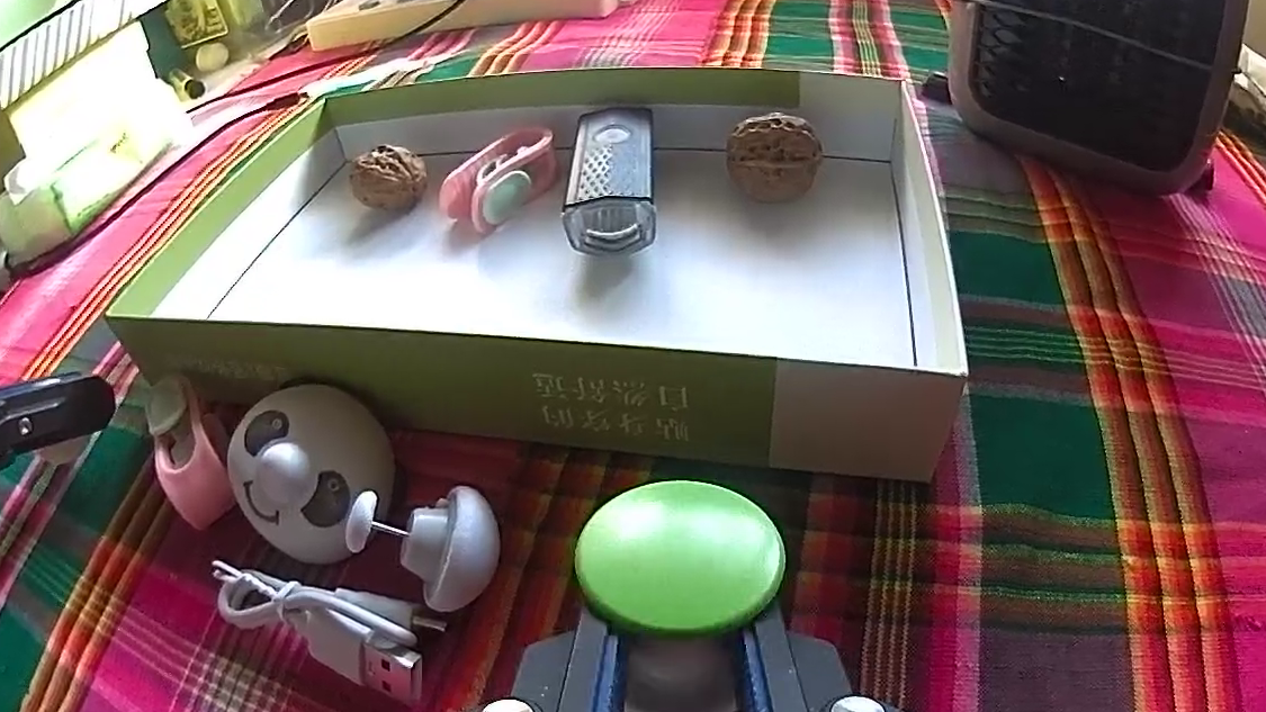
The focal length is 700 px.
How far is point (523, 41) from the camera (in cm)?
36.7
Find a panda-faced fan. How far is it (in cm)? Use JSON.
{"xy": [312, 471], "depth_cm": 14.0}
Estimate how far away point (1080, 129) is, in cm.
21.4
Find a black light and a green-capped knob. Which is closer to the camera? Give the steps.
Black light: pixel (610, 194), depth: about 19.2 cm
Green-capped knob: pixel (680, 553), depth: about 10.8 cm
Compare the depths: 10.8 < 19.2
Answer: green-capped knob
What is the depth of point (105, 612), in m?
0.137
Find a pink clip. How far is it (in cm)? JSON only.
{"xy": [497, 189], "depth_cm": 21.8}
